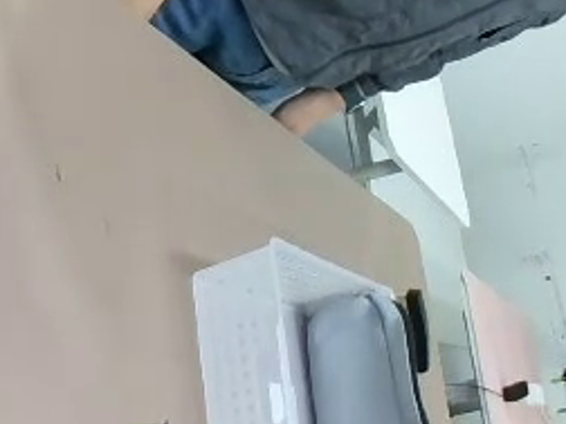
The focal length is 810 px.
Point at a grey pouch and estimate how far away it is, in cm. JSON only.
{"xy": [367, 351], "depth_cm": 71.9}
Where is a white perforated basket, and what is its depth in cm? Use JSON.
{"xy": [252, 297], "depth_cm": 57.3}
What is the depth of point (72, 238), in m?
0.48
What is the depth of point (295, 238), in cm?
81.1
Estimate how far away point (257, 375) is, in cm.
56.2
